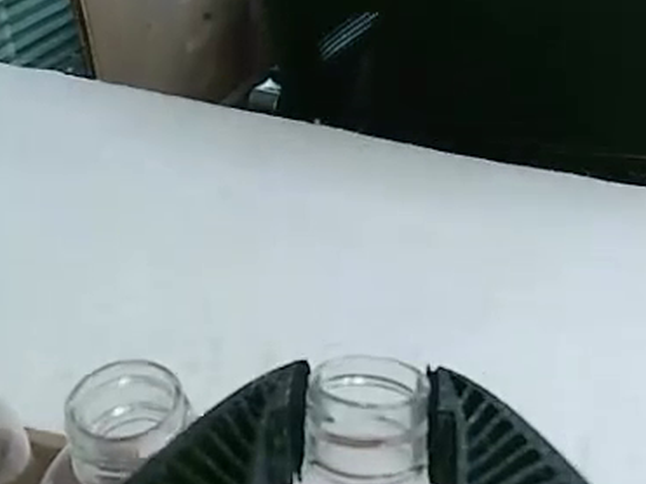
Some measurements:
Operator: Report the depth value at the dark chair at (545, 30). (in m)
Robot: 0.563 meters.
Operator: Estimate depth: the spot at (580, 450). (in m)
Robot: 0.267 meters.
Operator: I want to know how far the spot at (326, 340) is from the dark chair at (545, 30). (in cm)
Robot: 35.1 centimeters.
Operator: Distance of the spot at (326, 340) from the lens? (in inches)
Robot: 12.4 inches.
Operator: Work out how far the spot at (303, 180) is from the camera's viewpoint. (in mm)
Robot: 419 millimeters.
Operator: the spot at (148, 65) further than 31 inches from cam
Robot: Yes.
